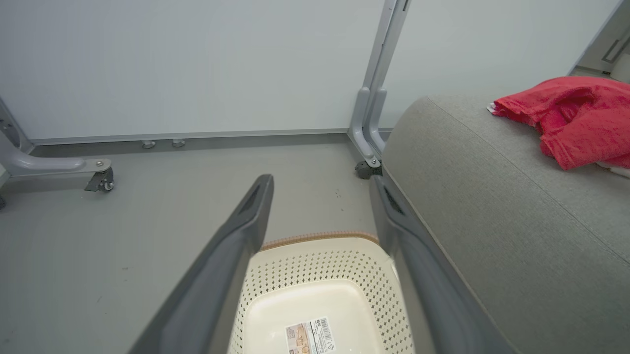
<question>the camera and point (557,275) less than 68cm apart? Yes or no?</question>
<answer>Yes</answer>
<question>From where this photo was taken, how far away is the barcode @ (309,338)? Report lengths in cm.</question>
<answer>43.6</answer>
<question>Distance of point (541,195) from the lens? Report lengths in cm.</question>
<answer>34.6</answer>
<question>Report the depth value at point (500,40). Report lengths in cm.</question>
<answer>80.5</answer>
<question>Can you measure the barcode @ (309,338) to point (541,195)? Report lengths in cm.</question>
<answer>45.1</answer>
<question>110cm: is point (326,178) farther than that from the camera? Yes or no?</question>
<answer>No</answer>
